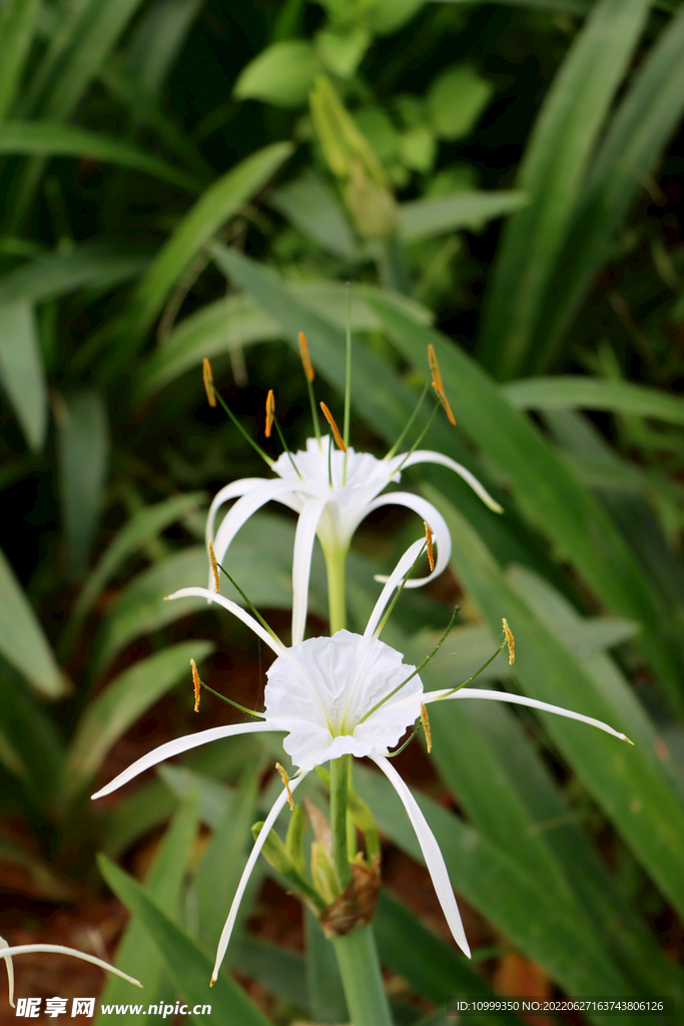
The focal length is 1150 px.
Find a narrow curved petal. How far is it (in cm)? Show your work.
Position in the image: (521, 701)
Edge pixels: (429, 691), (626, 734)
Size in pixels = √((626 - 429)² + (734 - 691)²) = 202 px
Actual size ≈ 6.5 cm
Depth = focal length · actual size / size in pixels = 1150 · 6.5 / 202 = 37.0 cm
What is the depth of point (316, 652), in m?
0.38
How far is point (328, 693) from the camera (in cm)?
38.6
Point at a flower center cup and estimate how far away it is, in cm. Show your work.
Position in the image: (339, 697)
Edge pixels: (265, 708), (422, 687)
Size in pixels = √((422 - 265)² + (708 - 687)²) = 158 px
Actual size ≈ 5.2 cm
Depth = focal length · actual size / size in pixels = 1150 · 5.2 / 158 = 37.8 cm
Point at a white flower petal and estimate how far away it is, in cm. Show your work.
Position in the image: (248, 872)
Edge pixels: (211, 981), (301, 774)
Size in pixels = √((301 - 211)² + (981 - 774)²) = 226 px
Actual size ≈ 6.9 cm
Depth = focal length · actual size / size in pixels = 1150 · 6.9 / 226 = 35.1 cm
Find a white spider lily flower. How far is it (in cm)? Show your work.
Position in the image: (339, 721)
Edge pixels: (93, 796), (618, 733)
Size in pixels = √((618 - 93)² + (796 - 733)²) = 529 px
Actual size ≈ 17.5 cm
Depth = focal length · actual size / size in pixels = 1150 · 17.5 / 529 = 38.0 cm
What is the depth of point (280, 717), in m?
0.37
